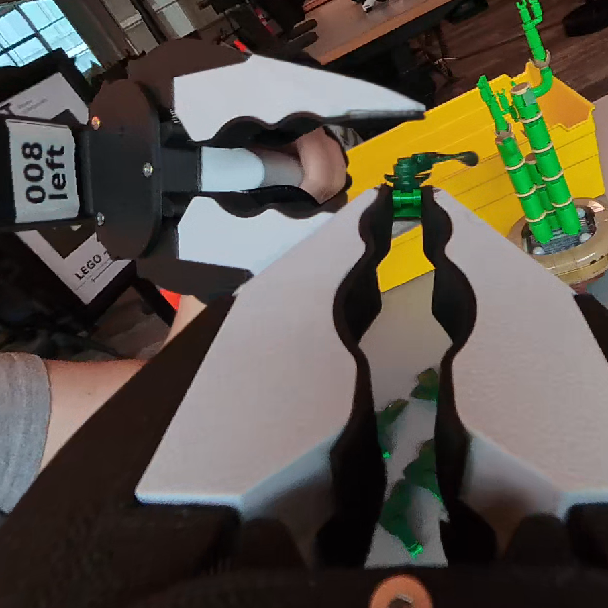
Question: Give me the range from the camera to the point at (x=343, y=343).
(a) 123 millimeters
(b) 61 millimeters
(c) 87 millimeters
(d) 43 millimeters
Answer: c

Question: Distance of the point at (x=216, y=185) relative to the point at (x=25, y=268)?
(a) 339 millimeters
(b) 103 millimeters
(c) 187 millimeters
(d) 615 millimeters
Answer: d

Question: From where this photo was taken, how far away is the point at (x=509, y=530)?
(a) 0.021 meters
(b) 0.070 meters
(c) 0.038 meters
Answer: b

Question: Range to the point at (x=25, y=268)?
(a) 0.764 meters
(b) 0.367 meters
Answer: a

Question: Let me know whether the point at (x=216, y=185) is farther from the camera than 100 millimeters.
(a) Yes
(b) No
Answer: a

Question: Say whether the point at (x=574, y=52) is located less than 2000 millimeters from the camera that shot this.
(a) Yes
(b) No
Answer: b

